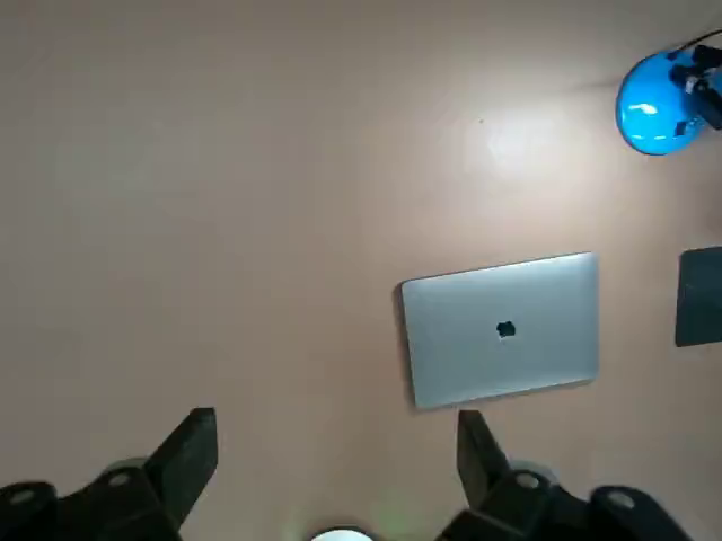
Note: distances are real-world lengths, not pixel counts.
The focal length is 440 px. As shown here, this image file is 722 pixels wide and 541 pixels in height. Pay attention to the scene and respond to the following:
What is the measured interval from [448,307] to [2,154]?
0.64m

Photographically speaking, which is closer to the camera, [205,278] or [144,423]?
[205,278]

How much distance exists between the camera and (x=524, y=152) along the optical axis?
0.62 metres

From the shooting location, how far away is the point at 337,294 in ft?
2.13

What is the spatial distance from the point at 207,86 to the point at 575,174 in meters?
0.53

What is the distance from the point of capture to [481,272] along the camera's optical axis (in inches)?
25.43

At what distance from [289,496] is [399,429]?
8.48 inches

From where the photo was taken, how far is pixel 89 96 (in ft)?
1.85

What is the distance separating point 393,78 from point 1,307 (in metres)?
0.64

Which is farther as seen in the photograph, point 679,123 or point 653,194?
point 653,194

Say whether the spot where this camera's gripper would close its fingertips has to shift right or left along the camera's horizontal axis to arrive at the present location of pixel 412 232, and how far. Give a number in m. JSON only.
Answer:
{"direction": "right", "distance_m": 0.080}

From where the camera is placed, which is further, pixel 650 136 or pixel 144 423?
pixel 144 423

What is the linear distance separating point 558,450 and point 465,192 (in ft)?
1.54

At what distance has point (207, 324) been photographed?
0.64 m

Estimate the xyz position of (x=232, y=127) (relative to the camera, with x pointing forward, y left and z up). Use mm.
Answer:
(586, 175, 200)

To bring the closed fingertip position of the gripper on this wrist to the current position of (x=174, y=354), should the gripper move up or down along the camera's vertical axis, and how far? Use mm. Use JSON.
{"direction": "down", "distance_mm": 66}

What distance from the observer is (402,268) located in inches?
25.47

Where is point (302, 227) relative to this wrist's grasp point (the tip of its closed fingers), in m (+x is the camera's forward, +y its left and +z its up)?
(0.467, 0.077, 0.121)

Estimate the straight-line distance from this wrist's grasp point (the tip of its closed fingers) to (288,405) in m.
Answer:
0.56

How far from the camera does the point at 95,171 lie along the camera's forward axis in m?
0.59

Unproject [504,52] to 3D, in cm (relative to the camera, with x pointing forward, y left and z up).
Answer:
(59.0, -19.3, 30.5)

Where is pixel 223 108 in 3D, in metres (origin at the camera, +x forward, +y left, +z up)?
(0.580, 0.185, 0.224)

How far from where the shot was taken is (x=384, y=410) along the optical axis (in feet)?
2.28

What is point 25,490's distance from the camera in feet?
0.31

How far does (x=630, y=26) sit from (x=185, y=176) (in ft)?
2.11
